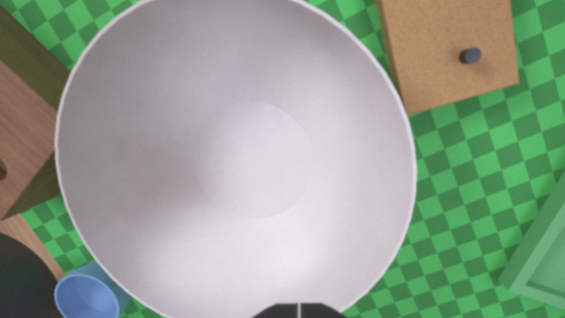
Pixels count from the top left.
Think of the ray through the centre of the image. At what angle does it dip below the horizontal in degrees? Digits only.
75
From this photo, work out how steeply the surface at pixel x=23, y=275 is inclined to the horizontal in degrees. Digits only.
88
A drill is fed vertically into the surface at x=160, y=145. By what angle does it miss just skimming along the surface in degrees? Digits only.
57
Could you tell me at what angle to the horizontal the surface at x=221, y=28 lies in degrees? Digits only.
49
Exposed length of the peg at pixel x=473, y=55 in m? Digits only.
0.008
